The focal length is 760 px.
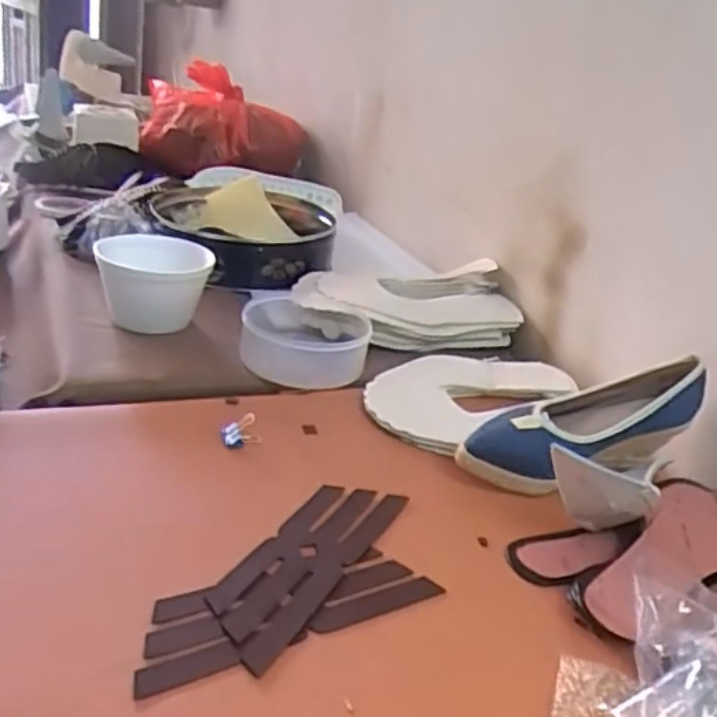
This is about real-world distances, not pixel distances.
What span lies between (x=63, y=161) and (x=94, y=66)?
0.637 metres

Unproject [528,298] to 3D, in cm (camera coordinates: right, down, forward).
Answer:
(21.0, -7.4, 93.9)

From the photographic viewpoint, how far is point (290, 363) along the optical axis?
780 mm

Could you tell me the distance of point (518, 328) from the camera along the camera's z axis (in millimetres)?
926

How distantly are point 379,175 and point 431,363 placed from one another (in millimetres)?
697

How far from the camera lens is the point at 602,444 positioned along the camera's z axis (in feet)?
2.209

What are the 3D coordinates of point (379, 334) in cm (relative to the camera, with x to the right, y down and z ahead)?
(2.5, -2.8, 88.1)

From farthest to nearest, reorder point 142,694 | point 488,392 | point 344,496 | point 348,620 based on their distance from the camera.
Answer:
point 488,392 > point 344,496 > point 348,620 > point 142,694

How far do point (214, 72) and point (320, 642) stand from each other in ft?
4.074

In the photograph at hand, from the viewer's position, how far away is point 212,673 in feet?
1.544

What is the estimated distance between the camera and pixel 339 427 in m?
0.737

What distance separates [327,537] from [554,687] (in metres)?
0.195

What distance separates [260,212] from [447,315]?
33.3cm

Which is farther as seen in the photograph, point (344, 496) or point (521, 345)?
point (521, 345)

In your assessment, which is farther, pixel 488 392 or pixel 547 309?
pixel 547 309

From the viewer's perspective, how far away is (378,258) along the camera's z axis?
1167mm

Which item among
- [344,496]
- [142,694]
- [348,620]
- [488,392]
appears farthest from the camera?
[488,392]

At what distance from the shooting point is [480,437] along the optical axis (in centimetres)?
66.9

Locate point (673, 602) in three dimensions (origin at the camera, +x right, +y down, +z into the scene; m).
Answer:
(0.197, 0.152, 0.477)

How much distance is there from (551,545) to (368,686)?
0.210 m

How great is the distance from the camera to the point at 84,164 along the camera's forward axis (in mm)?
1294

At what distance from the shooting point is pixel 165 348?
81.9cm

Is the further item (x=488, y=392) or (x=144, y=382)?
(x=488, y=392)
